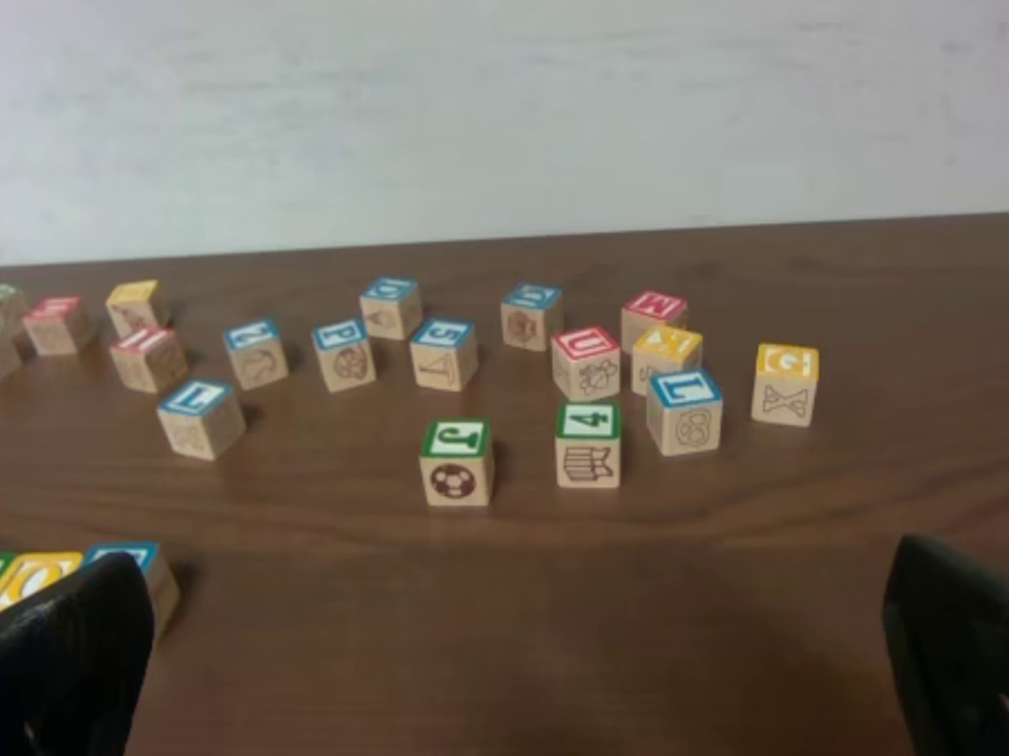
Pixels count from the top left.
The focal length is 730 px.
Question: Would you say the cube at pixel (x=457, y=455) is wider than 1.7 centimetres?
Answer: yes

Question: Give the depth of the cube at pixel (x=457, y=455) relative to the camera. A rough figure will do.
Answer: About 34 centimetres from the camera.

